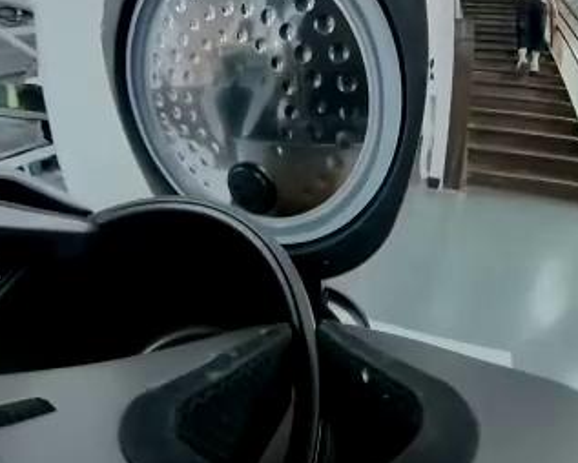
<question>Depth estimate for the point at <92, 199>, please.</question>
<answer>2.5ft</answer>
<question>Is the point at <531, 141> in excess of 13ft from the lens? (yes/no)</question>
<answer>No</answer>
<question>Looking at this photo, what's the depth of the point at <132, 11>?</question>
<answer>0.5ft</answer>
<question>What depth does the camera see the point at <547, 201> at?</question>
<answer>5.3ft</answer>
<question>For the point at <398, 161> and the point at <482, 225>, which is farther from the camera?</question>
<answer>The point at <482, 225></answer>
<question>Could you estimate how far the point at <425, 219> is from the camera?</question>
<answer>5.6ft</answer>
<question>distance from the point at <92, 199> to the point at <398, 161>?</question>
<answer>3.0ft</answer>
